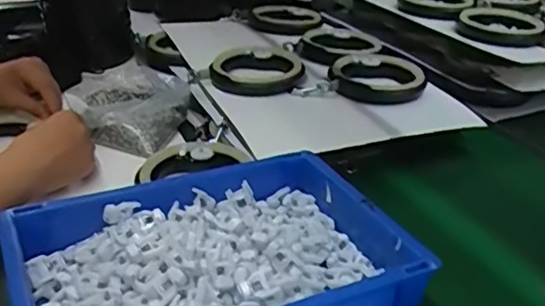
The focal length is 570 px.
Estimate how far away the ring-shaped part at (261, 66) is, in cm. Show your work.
Opposite edges: (208, 69), (305, 69)
Physical span: about 13.3 cm
Span in pixels = 305 - 208 = 97 px
Distance from the camera = focal length * physical span / span in pixels = 570 * 13.3 / 97 = 78.2 cm
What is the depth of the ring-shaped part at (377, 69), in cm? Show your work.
Opposite edges: (328, 77), (426, 77)
Physical span: about 13.7 cm
Span in pixels = 426 - 328 = 98 px
Distance from the camera = focal length * physical span / span in pixels = 570 * 13.7 / 98 = 79.7 cm
